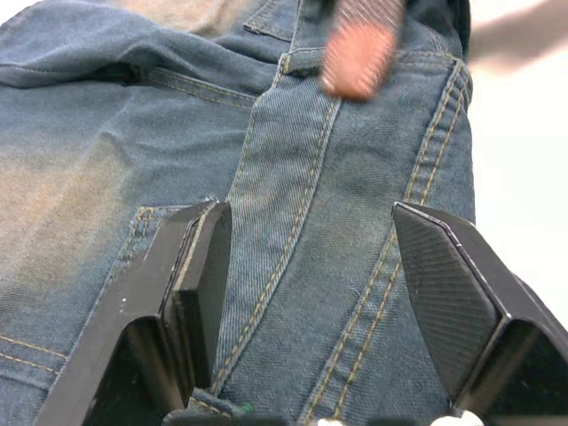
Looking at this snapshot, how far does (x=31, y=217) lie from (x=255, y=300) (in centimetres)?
14.7

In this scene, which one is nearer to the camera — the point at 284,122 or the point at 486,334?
the point at 486,334

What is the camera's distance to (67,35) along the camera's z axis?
0.287 m

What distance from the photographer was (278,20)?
0.270 metres

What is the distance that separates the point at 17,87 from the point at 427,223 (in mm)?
318

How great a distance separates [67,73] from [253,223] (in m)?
0.209

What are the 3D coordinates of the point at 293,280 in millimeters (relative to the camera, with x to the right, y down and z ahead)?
(4, 28, 145)

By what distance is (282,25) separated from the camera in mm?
265

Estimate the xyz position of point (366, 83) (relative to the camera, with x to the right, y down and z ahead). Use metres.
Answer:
(0.042, -0.066, 0.176)

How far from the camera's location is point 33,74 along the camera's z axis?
0.261 m

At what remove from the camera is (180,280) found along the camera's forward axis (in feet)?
0.204

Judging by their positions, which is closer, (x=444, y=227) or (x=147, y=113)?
(x=444, y=227)

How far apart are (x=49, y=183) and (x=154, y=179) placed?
0.070m

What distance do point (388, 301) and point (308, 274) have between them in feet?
0.110

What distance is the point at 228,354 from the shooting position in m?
0.132

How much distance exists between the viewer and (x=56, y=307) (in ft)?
0.524

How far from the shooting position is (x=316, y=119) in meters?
0.178

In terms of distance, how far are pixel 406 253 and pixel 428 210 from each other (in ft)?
0.049

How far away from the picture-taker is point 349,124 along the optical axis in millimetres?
173

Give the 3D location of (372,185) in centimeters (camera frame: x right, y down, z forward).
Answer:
(4.1, -1.3, 16.2)

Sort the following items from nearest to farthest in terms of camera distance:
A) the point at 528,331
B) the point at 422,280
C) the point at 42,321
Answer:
the point at 528,331 < the point at 422,280 < the point at 42,321

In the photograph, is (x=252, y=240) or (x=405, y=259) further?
(x=252, y=240)

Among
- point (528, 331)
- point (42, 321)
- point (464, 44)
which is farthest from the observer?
point (464, 44)
